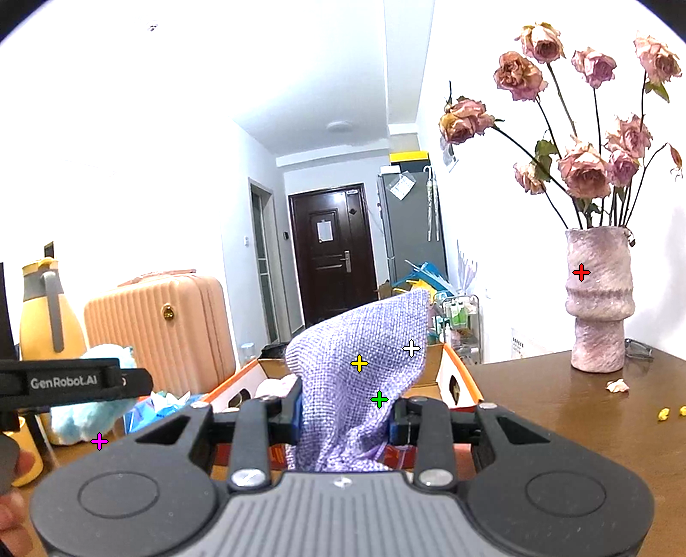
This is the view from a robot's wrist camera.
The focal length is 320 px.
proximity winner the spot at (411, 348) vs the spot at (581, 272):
The spot at (411, 348).
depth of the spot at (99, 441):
0.370 m.
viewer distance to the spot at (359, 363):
0.122 m.
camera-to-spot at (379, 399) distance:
0.116 m.
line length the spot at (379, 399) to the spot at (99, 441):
0.515 m.
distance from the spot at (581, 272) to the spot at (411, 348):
0.446 m.
